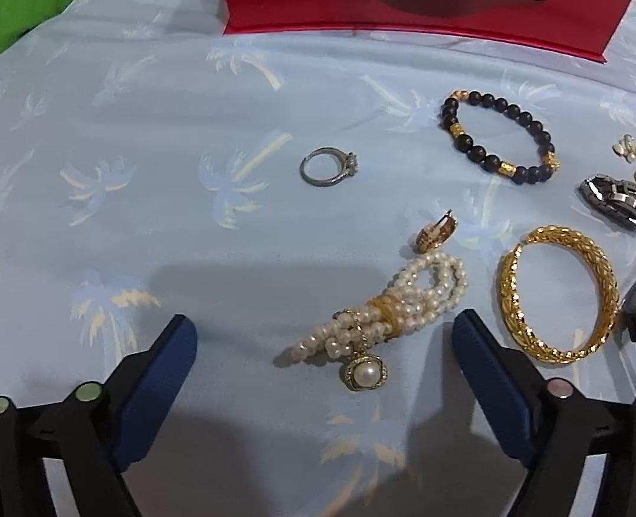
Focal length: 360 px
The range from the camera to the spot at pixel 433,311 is 12.0 cm.
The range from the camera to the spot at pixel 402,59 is 18.9 cm.
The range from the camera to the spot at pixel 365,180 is 15.1 cm.
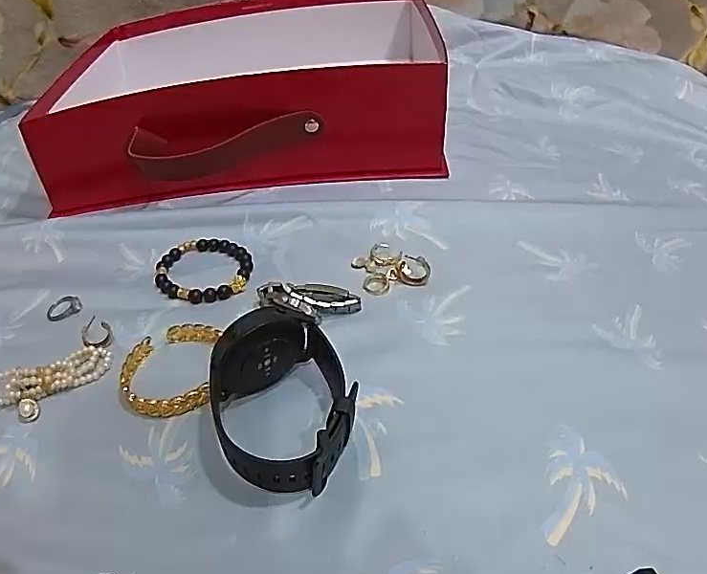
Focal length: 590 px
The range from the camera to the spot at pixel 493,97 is 56.5 cm.
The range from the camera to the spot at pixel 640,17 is 62.6 cm.
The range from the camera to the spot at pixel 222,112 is 40.8 cm.
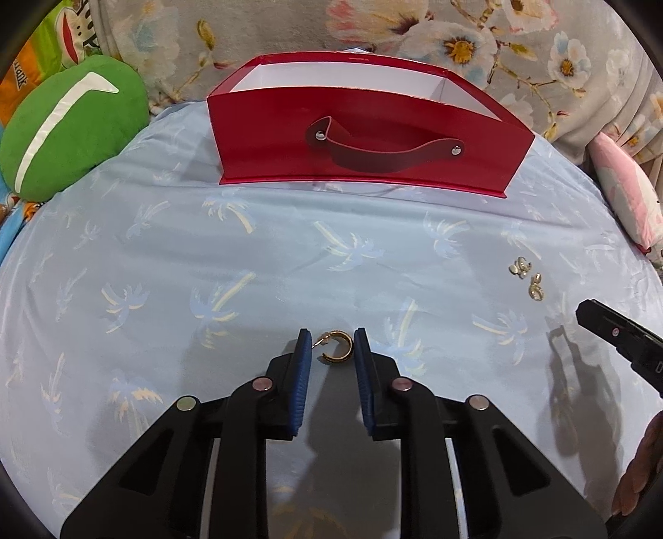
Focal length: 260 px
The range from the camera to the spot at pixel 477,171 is 22.7 cm.
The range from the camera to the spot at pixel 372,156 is 17.7 cm.
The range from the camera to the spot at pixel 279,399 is 7.1 cm.
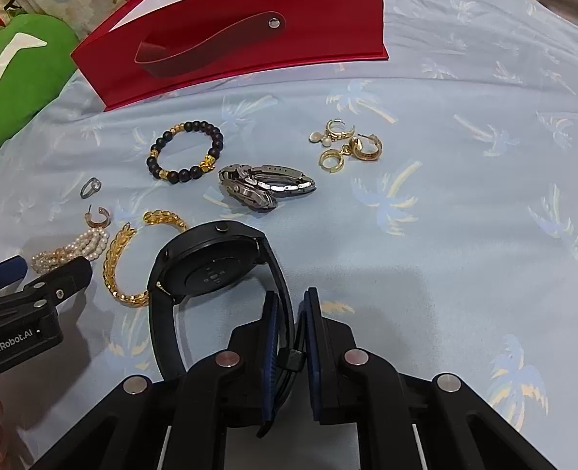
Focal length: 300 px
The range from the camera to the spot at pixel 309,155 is 17.9 cm.
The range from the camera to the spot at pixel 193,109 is 23.2 cm.
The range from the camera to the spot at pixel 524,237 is 12.3 cm.
